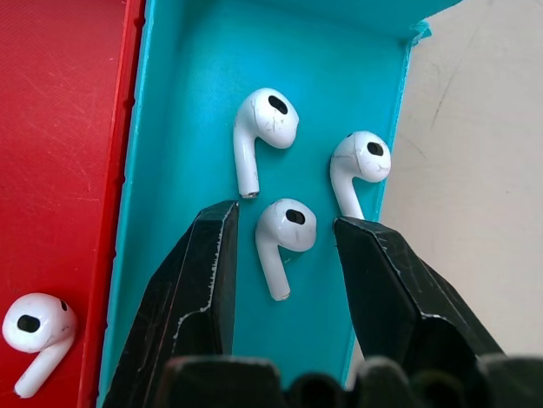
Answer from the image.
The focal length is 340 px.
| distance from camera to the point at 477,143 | 12 centimetres |
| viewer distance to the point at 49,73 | 10 centimetres |
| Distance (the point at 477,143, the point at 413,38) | 4 centimetres |
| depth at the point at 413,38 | 11 centimetres |
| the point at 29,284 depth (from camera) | 10 centimetres |
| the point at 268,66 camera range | 10 centimetres |
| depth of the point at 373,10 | 10 centimetres |
